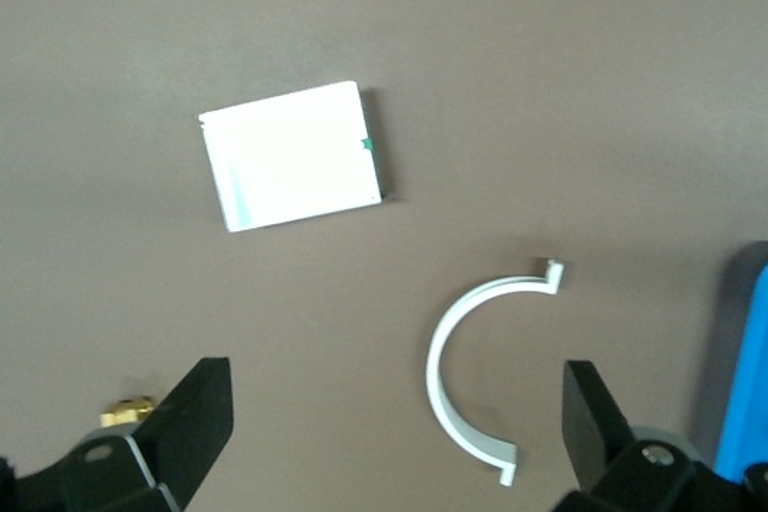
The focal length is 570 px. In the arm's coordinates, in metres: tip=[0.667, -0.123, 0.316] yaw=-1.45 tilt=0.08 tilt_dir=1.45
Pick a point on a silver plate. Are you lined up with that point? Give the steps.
Silver plate: pixel (294, 156)
Where the gripper would land: (450, 224)
Gap right in the picture ~ -0.122 m
Gap up in the picture ~ 0.061 m
Picture right, in the arm's axes = (cos(yaw), sin(yaw)) = (cos(-1.45), sin(-1.45)) = (0.121, -0.993)
Picture up, in the arm's axes = (-sin(yaw), cos(yaw)) = (0.993, 0.121)
Move = gap right * picture right + gap up * picture up = -0.122 * (0.121, -0.993) + 0.061 * (0.993, 0.121) = (0.046, 0.129) m
New position = tip + move = (0.667, -0.123) + (0.046, 0.129) = (0.713, 0.006) m
Length of the move = sqrt(0.046**2 + 0.129**2) = 0.137 m
Lined up (within 0.02 m)? 0.137 >= 0.02, so no
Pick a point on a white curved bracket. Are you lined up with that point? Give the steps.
White curved bracket: pixel (435, 370)
Where the gripper would land: (450, 224)
Gap right in the picture ~ -0.014 m
Gap up in the picture ~ -0.122 m
Picture right, in the arm's axes = (cos(yaw), sin(yaw)) = (cos(-1.45), sin(-1.45)) = (0.121, -0.993)
Picture up, in the arm's axes = (-sin(yaw), cos(yaw)) = (0.993, 0.121)
Move = gap right * picture right + gap up * picture up = -0.014 * (0.121, -0.993) + (-0.122) * (0.993, 0.121) = (-0.123, -0.001) m
New position = tip + move = (0.667, -0.123) + (-0.123, -0.001) = (0.544, -0.124) m
Length of the move = sqrt((-0.123)**2 + (-0.001)**2) = 0.123 m
Lined up (within 0.02 m)? 0.123 >= 0.02, so no
